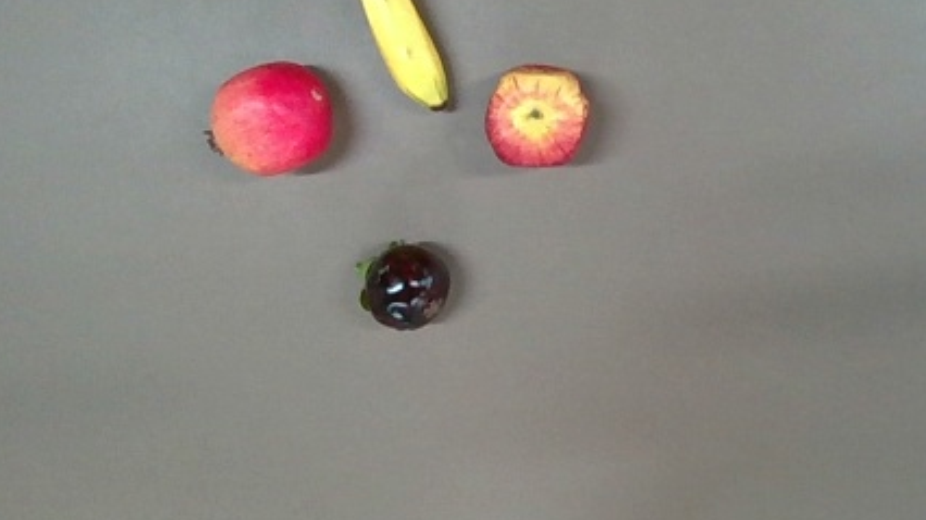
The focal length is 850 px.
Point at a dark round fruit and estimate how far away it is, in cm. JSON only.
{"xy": [407, 277], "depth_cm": 58.3}
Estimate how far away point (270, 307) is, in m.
0.641
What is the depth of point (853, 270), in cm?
61.3
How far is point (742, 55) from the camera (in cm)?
58.6
